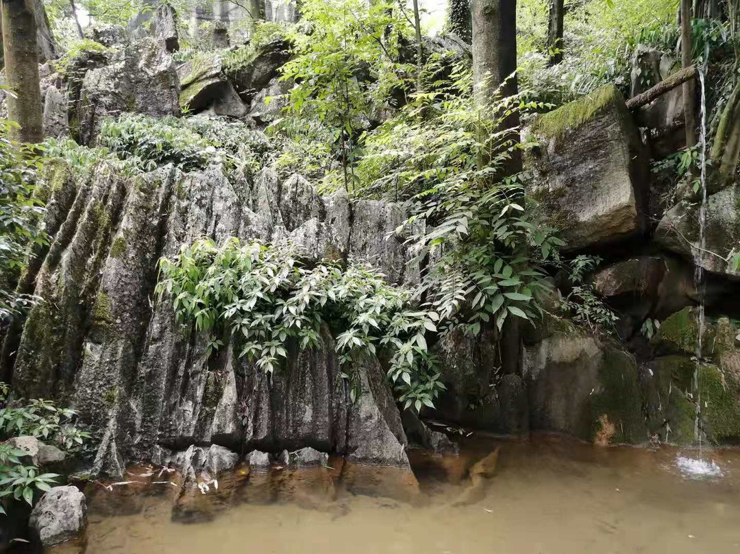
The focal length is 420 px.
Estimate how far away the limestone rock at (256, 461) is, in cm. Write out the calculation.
Edges: (244, 460), (270, 460)
Actual size: about 25.8 cm
Size in pixels = 270 - 244 = 26 px
Distance = focal length * actual size / size in pixels = 420 * 25.8 / 26 = 416.8 cm
